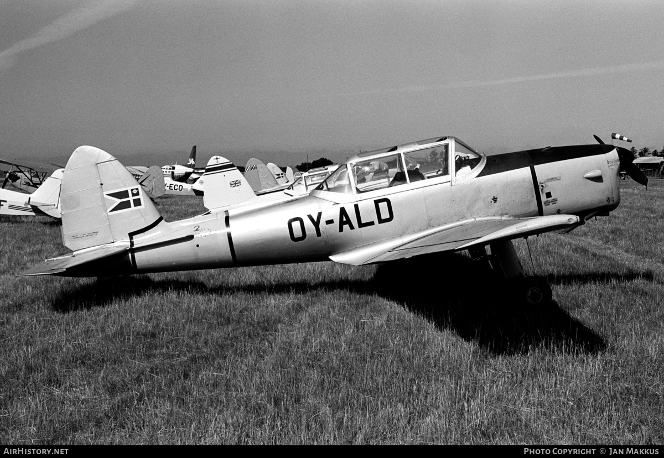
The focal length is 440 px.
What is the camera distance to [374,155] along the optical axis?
611 centimetres

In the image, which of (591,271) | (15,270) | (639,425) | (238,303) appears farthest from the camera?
(15,270)

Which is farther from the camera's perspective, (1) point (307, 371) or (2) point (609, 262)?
(2) point (609, 262)

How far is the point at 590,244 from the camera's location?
1013 cm

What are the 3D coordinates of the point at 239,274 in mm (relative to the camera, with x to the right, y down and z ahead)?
(-1612, 784, 7695)

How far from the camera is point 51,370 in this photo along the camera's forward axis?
4.08 m

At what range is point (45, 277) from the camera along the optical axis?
7637 millimetres

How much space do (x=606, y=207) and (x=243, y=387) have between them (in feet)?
18.0

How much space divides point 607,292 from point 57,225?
640 inches

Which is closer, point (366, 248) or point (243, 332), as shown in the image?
point (243, 332)

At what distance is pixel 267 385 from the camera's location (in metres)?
3.72

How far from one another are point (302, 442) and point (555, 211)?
4.81 meters

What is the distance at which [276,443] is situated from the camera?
2.98 metres

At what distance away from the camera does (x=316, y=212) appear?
6.07m

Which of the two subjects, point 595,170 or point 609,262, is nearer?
point 595,170

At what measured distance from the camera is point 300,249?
6102 millimetres

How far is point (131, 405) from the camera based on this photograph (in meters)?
3.52

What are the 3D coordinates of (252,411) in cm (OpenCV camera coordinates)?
(-61, 139, 335)

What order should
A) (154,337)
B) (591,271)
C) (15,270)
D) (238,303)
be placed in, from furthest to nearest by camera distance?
(15,270) → (591,271) → (238,303) → (154,337)

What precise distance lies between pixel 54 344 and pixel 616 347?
564 centimetres

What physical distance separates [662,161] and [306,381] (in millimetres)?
66343

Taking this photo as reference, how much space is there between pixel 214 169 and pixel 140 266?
27.8ft

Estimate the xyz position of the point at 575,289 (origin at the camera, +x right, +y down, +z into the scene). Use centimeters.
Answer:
(341, 84, 618)
